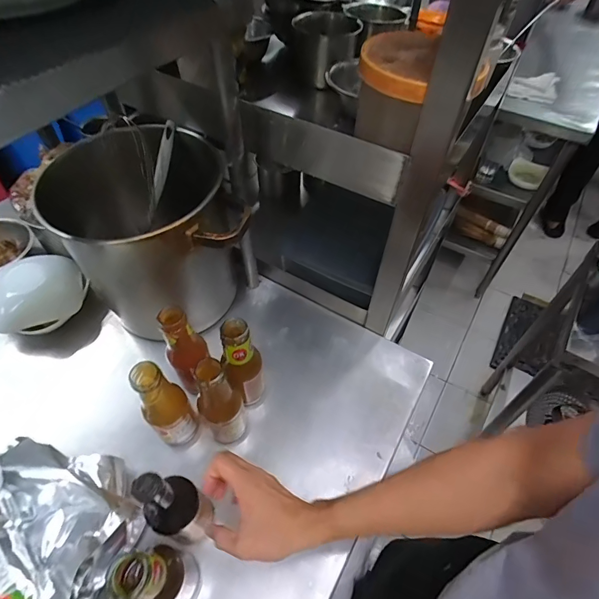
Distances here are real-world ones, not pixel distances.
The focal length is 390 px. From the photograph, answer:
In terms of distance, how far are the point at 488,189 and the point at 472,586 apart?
144.5 centimetres

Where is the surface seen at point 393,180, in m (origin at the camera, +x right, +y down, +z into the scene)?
(0.118, -0.150, 0.489)

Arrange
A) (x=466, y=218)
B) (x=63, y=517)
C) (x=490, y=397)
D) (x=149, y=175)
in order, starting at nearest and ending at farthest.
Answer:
(x=63, y=517)
(x=149, y=175)
(x=490, y=397)
(x=466, y=218)

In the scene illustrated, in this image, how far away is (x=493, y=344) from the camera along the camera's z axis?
177.6cm

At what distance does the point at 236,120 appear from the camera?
509 mm

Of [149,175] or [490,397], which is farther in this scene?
[490,397]

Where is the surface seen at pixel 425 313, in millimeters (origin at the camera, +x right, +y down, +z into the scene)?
(595, 65, 1838)

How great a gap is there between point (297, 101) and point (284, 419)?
0.599m

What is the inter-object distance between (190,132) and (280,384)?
437 millimetres

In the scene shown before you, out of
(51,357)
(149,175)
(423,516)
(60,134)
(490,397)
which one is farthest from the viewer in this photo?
(490,397)

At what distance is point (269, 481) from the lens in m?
0.441

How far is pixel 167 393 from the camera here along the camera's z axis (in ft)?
1.687

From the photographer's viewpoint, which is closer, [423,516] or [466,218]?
[423,516]

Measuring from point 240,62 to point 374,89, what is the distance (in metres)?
0.308

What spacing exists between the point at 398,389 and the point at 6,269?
0.705 metres

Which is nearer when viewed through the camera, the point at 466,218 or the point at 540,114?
the point at 540,114

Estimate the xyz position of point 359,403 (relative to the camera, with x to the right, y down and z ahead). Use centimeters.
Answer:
(10.0, 17.3, 64.8)

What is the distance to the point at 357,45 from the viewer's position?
0.662m

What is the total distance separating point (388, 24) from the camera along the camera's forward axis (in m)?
0.706

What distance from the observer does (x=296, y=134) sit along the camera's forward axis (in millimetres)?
513

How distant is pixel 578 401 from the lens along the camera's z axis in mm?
1181

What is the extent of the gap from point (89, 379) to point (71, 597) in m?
0.332

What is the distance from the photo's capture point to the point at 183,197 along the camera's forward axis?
68.7 cm
